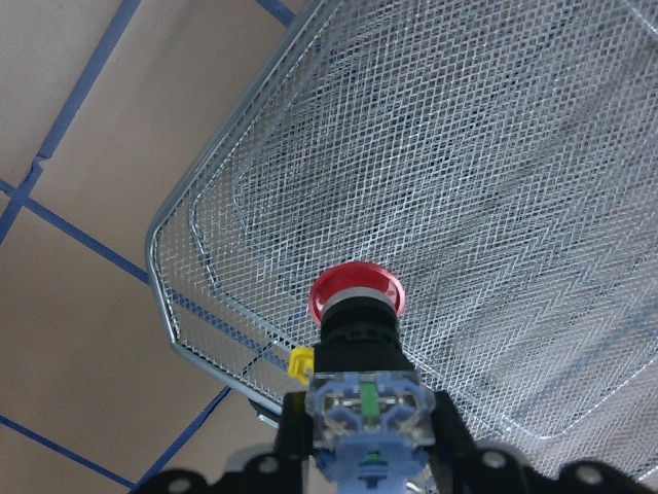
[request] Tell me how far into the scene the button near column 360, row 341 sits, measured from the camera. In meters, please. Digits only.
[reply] 0.168
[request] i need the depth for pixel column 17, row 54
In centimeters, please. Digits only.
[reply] 33.7
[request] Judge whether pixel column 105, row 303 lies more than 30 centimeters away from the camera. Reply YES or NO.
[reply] YES.
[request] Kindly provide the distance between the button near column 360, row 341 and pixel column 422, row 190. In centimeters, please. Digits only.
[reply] 17.2
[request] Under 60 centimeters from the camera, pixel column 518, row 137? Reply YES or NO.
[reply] YES.
